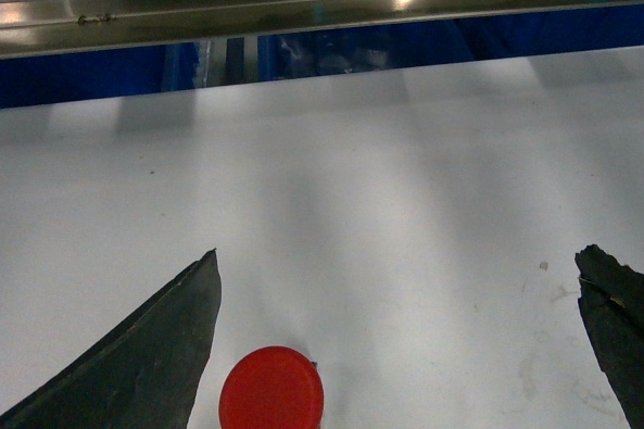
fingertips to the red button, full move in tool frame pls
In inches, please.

1.5 inches to the left; 2.9 inches down; 0.8 inches forward

